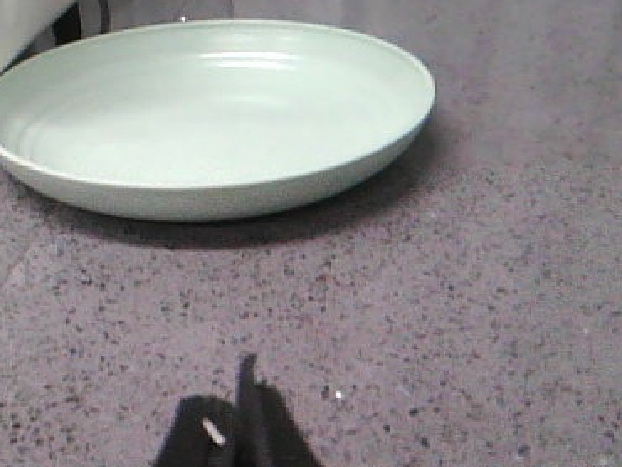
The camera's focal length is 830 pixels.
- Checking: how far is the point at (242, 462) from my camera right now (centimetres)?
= 9.4
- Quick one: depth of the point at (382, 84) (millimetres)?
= 390
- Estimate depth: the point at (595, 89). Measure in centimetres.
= 41.9
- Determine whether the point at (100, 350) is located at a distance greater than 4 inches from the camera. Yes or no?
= yes
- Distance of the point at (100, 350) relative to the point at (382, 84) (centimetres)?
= 20.4
